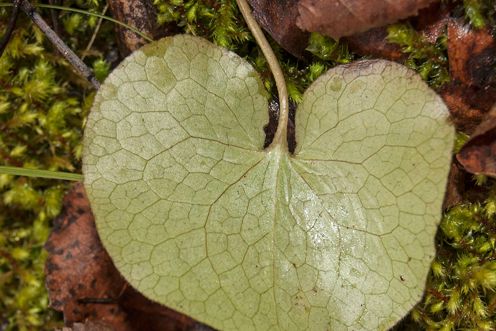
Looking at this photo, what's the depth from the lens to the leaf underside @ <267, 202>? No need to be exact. 74 mm
